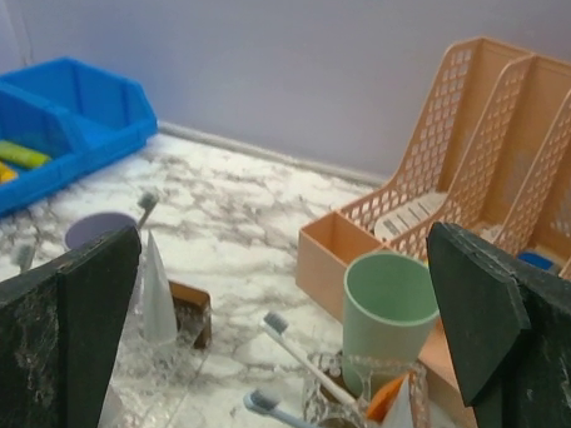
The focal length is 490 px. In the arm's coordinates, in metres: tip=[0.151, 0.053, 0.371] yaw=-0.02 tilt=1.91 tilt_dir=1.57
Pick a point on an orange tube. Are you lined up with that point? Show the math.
Orange tube: pixel (383, 398)
Spot straight below the gripper: below the picture
Gap right in the picture ≈ 0.073 m
Gap up in the picture ≈ 0.082 m
Picture right, in the arm's axes = (cos(yaw), sin(yaw)) = (cos(-0.02), sin(-0.02)) = (1.000, -0.020)
Picture up, in the arm's axes = (-sin(yaw), cos(yaw)) = (0.020, 1.000)
Move = gap right · picture right + gap up · picture up = 0.073 · (1.000, -0.020) + 0.082 · (0.020, 1.000) = (0.075, 0.081) m
New position = tip + move = (0.151, 0.053) + (0.075, 0.081) = (0.226, 0.134) m
Distance to move = √(0.075² + 0.081²) = 0.110 m
Lined up (within 0.02 m)? 0.110 ≥ 0.02, so no
